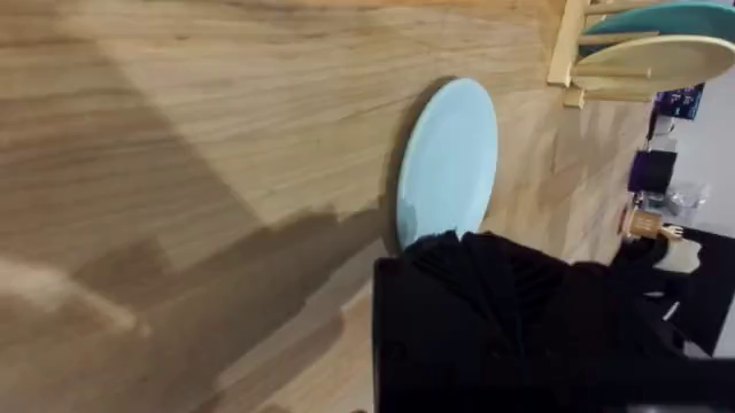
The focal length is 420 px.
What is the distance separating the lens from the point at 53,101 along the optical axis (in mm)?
96

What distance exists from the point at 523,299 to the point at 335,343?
95 millimetres

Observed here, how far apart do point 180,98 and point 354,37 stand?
0.078 meters

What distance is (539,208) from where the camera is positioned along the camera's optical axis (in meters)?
0.429

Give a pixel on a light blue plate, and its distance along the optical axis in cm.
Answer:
[451, 155], 24.5 cm

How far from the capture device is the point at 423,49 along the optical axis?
0.206 metres

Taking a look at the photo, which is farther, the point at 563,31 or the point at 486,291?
the point at 563,31

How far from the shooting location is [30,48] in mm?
91

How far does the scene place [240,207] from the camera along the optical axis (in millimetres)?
143

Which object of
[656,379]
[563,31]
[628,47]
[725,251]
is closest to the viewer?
[656,379]

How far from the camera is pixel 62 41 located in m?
0.095

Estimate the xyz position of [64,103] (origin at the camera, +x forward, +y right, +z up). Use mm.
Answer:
(98, -70, 25)

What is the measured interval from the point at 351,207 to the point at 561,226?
41.5cm

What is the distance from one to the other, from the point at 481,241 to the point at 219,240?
0.350 feet

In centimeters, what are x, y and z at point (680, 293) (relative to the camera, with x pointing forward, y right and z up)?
(159.5, 120.7, -31.4)

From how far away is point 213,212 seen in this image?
135mm

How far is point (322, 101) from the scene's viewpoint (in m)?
0.162

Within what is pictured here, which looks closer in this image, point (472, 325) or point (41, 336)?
point (41, 336)
